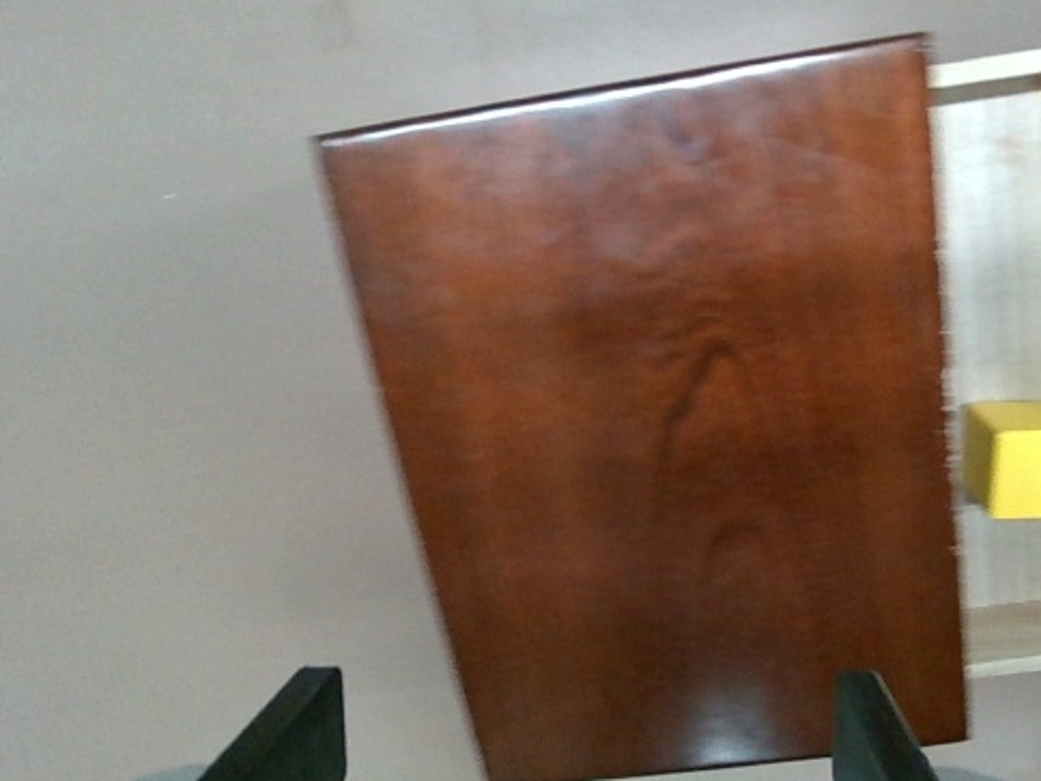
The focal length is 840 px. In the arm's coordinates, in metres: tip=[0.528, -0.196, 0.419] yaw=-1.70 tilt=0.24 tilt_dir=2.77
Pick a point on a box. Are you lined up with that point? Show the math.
Box: pixel (659, 409)
Going straight down, the gripper lands at: (647, 357)
Offset right in the picture ≈ 0.005 m
Offset up in the picture ≈ -0.025 m
Picture right, in the arm's axes = (cos(yaw), sin(yaw)) = (cos(-1.70), sin(-1.70)) = (-0.129, -0.992)
Picture up, in the arm's axes = (-sin(yaw), cos(yaw)) = (0.992, -0.129)
Move = offset right × picture right + offset up × picture up = 0.005 × (-0.129, -0.992) + (-0.025) × (0.992, -0.129) = (-0.025, -0.002) m
Target = tip + move = (0.528, -0.196) + (-0.025, -0.002) = (0.503, -0.198) m
Distance to move = √((-0.025)² + (-0.002)²) = 0.025 m
Lined up (within 0.02 m)? 0.025 ≥ 0.02, so no
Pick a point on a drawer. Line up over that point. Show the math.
Drawer: pixel (1035, 214)
Going straight down, the gripper lands at: (647, 357)
Offset right in the picture ≈ 0.200 m
Offset up in the picture ≈ 0.047 m
Picture right, in the arm's axes = (cos(yaw), sin(yaw)) = (cos(-1.70), sin(-1.70)) = (-0.129, -0.992)
Picture up, in the arm's axes = (-sin(yaw), cos(yaw)) = (0.992, -0.129)
Move = offset right × picture right + offset up × picture up = 0.200 × (-0.129, -0.992) + 0.047 × (0.992, -0.129) = (0.021, -0.204) m
Target = tip + move = (0.528, -0.196) + (0.021, -0.204) = (0.549, -0.400) m
Distance to move = √(0.021² + (-0.204)²) = 0.205 m
Lined up already (within 0.02 m)? 0.205 ≥ 0.02, so no
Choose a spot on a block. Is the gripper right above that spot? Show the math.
Block: pixel (1031, 459)
Going straight down, the gripper lands at: (647, 357)
Offset right in the picture ≈ 0.191 m
Offset up in the picture ≈ -0.068 m
Picture right, in the arm's axes = (cos(yaw), sin(yaw)) = (cos(-1.70), sin(-1.70)) = (-0.129, -0.992)
Picture up, in the arm's axes = (-sin(yaw), cos(yaw)) = (0.992, -0.129)
Move = offset right × picture right + offset up × picture up = 0.191 × (-0.129, -0.992) + (-0.068) × (0.992, -0.129) = (-0.092, -0.181) m
Target = tip + move = (0.528, -0.196) + (-0.092, -0.181) = (0.436, -0.377) m
Distance to move = √((-0.092)² + (-0.181)²) = 0.203 m
Lined up (within 0.02 m)? 0.203 ≥ 0.02, so no
